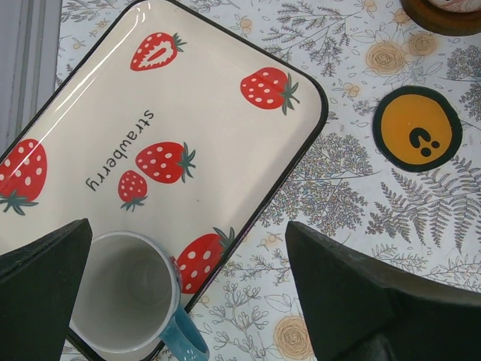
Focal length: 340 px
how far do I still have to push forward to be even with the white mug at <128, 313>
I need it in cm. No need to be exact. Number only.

2

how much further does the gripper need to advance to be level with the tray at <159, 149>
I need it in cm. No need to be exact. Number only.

18

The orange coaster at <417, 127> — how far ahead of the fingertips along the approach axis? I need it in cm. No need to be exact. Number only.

18

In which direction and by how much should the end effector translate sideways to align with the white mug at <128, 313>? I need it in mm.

left 51

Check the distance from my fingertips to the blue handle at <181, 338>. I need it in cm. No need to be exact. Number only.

12

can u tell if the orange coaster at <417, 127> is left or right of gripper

right

